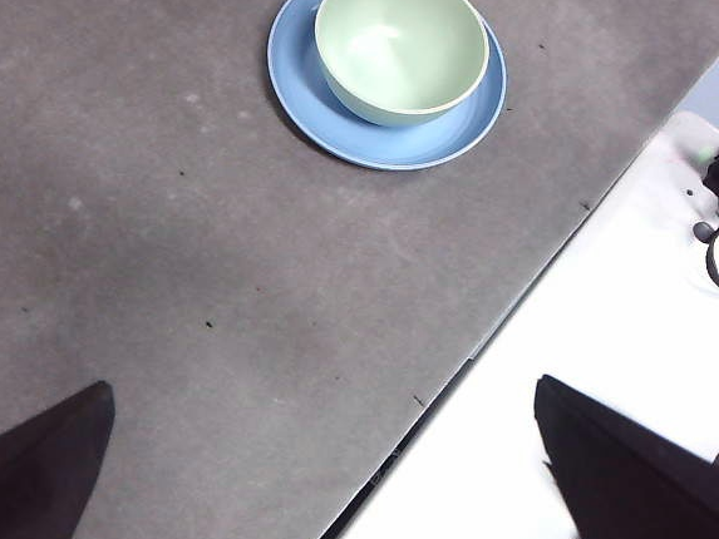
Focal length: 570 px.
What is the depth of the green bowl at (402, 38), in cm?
46.7
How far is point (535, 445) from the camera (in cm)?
40.3
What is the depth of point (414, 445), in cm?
39.4
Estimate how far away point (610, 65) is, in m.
0.528
